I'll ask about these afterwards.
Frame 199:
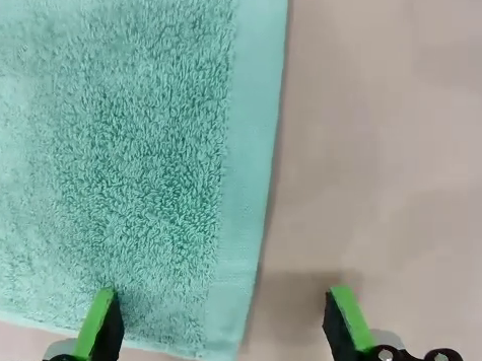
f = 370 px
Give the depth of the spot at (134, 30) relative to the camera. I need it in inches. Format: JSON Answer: {"result_in": 4.7}
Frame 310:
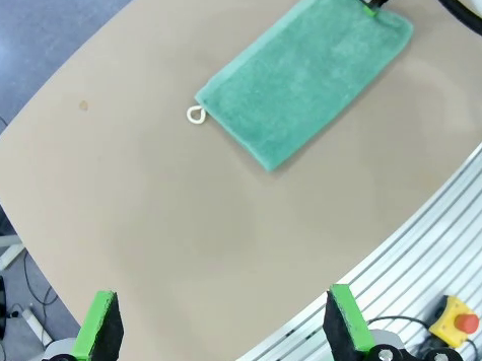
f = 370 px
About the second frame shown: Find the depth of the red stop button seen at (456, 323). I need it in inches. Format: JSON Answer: {"result_in": 22.1}
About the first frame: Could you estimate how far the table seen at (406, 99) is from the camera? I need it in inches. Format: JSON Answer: {"result_in": 5.0}
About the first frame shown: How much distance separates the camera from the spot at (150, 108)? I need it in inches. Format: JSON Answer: {"result_in": 5.0}
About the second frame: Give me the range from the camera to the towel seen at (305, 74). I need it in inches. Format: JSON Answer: {"result_in": 22.1}
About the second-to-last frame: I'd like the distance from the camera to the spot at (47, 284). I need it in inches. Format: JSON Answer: {"result_in": 5.7}
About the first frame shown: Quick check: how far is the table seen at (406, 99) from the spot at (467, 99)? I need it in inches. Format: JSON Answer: {"result_in": 1.1}
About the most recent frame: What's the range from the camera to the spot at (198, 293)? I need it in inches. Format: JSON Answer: {"result_in": 21.9}
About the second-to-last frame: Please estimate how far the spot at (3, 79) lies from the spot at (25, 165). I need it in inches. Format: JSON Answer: {"result_in": 1.4}
